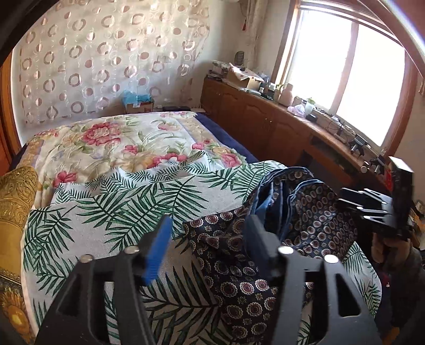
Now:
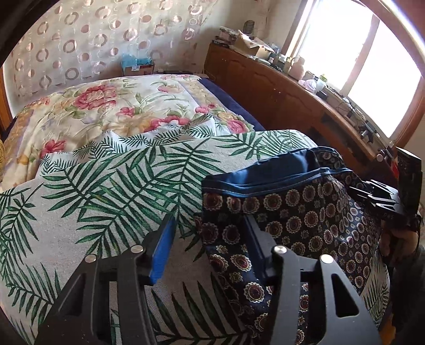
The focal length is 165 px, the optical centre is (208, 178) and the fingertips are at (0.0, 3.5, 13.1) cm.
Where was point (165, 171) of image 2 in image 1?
[163, 199]
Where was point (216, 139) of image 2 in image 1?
[199, 177]
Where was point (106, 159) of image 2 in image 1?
[123, 192]
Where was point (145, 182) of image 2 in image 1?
[150, 206]
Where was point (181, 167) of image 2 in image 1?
[173, 197]
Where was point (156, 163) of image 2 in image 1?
[157, 194]
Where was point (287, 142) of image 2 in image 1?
[260, 172]
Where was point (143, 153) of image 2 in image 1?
[148, 188]
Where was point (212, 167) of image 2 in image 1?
[195, 196]
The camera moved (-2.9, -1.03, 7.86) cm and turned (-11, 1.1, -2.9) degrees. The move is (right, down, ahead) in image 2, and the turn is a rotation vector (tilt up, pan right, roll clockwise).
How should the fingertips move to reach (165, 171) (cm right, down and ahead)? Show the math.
In image 1: (163, 199)
Lens distortion: small
Without the rotation = (163, 199) rotated by (11, -1.1, 2.9) degrees = (160, 165)
Parallax in y = 165 - 171 = -6 px, too small to triangulate
Depth ≈ 15.5 cm
Right of the camera ≈ -4.2 cm
Down from the camera ≈ -0.7 cm
Offset = (right, down, depth) - fingertips = (-4.2, -0.7, 15.5) - (0.0, 3.5, 13.1) = (-4.2, -4.2, 2.4) cm
Between the fingers? no
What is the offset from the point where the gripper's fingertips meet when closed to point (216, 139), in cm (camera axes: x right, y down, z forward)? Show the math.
In image 1: (199, 177)
Lens distortion: small
Without the rotation = (199, 177) rotated by (11, -1.1, 2.9) degrees = (196, 144)
Parallax in x = 196 - 216 = -20 px
Pixels from centre = 196 - 208 = -12 px
Depth = (focal length * move right - pixels from centre * move ahead) / parallax = (165 * (-2.9) - (-12) * 7.86) / (-20) = (-478.5 - (-94.32)) / (-20) = -384.18 / (-20) = 19.2 cm
Right of the camera = (x - centre x) * depth / focal length = (216 - 208) * 19.2 / 165 = 0.9 cm
Down from the camera = (y - centre y) * depth / focal length = (139 - 178) * 19.2 / 165 = -4.5 cm
Offset = (right, down, depth) - fingertips = (0.9, -4.5, 19.2) - (0.0, 3.5, 13.1) = (0.9, -8.0, 6.1) cm
Between the fingers? no
